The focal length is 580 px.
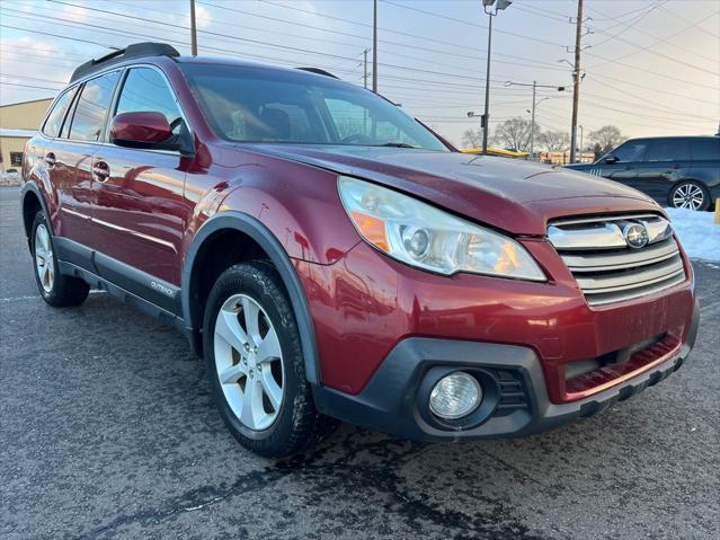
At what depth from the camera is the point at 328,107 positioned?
3.42 m

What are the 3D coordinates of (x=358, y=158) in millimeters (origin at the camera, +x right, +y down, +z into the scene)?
(-4, -436, 2273)

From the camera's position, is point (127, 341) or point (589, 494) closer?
point (589, 494)

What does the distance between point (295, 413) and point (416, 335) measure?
625 millimetres

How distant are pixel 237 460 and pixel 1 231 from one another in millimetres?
9186

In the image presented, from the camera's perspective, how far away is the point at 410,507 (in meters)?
2.06

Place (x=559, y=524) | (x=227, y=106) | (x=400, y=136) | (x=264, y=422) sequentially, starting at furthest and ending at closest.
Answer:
(x=400, y=136)
(x=227, y=106)
(x=264, y=422)
(x=559, y=524)

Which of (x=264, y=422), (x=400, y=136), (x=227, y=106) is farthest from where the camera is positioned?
(x=400, y=136)

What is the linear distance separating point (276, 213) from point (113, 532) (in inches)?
47.4

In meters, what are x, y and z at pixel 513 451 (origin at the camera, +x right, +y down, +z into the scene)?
(0.65, 0.77, 2.47)

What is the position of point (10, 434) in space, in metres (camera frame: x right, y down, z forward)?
(-1.54, 0.73, 2.57)

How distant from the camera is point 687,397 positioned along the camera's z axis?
119 inches

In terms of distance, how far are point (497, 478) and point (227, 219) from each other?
1.48m

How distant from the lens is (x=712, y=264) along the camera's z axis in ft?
22.0

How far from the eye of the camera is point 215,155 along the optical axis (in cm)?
258

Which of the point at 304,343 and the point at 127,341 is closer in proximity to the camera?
the point at 304,343

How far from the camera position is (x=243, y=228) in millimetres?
2262

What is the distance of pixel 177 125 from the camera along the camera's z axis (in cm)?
289

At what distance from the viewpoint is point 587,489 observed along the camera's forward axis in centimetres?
219

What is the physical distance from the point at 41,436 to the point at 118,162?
1534 millimetres

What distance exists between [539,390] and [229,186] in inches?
57.3

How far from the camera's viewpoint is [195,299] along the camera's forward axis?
2.67 meters

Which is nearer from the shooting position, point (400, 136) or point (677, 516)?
point (677, 516)
